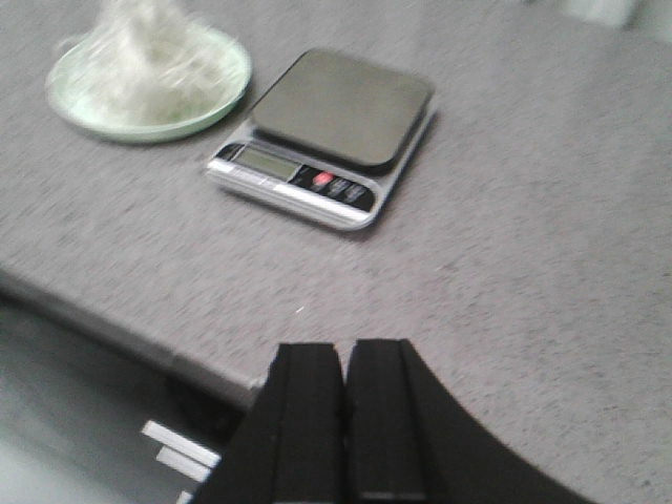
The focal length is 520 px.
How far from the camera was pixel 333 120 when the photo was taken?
0.449 metres

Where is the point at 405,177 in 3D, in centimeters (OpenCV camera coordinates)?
(6.5, -5.5, 46.0)

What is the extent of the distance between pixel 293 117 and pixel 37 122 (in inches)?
9.38

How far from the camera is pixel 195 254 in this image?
1.273ft

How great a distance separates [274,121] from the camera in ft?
1.452

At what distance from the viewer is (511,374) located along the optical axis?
340 mm

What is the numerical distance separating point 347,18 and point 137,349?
482 mm

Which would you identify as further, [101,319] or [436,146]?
[436,146]

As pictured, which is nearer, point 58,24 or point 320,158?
point 320,158

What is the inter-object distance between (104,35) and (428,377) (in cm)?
48.1

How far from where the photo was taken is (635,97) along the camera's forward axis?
57.3 cm

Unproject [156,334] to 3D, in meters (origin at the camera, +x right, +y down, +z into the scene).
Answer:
(-0.116, 0.062, 0.342)

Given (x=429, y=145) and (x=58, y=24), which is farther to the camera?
(x=58, y=24)

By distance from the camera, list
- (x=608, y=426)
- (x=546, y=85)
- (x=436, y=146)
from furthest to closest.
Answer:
1. (x=546, y=85)
2. (x=436, y=146)
3. (x=608, y=426)

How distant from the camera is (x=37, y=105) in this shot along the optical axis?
0.493 m

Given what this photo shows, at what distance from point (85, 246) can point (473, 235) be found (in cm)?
29.9

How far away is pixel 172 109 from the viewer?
0.467 metres

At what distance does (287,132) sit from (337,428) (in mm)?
372

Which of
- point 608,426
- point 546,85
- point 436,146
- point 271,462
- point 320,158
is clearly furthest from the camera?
point 546,85

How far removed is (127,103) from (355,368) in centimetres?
41.9

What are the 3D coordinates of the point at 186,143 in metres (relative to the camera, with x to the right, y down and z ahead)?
(-0.133, -0.088, 0.472)

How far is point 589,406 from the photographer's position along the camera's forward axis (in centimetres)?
32.9

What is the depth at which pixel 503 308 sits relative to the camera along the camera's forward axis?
374mm
